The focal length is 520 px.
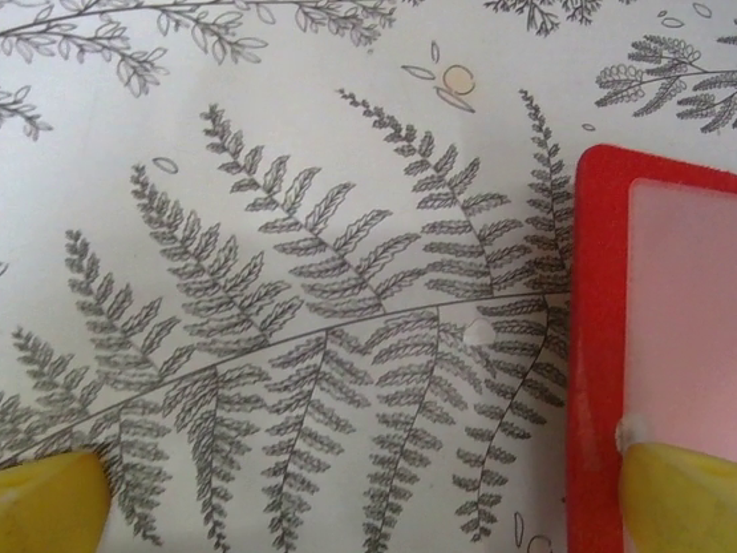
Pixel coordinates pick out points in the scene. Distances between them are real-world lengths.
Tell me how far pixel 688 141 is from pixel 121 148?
5.24 inches

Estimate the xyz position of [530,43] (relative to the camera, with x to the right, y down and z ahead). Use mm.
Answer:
(39, -56, 126)

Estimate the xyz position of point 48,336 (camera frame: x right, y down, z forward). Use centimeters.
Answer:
(-6.1, 1.2, 9.6)

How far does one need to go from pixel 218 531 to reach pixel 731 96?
0.159 meters

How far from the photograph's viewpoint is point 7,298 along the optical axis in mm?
95

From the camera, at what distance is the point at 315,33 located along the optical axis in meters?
0.115

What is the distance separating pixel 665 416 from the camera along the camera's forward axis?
0.102 meters

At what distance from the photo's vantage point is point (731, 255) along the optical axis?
11.2 cm

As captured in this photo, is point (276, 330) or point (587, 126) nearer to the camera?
point (276, 330)

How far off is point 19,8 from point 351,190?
3.05 inches

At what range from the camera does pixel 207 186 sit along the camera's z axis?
0.106m

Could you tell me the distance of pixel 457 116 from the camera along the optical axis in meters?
0.119

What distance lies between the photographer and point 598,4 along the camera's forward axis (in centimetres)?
13.2

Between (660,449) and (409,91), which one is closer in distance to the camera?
(660,449)

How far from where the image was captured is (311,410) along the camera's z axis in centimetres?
10.4

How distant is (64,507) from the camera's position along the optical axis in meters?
0.080

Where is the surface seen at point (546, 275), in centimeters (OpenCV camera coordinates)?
(4.0, 0.0, 11.8)

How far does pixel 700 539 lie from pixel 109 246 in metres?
0.111

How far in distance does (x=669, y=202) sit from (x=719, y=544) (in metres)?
0.064

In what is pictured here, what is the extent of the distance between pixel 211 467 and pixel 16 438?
0.118ft

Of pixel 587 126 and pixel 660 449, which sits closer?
pixel 660 449
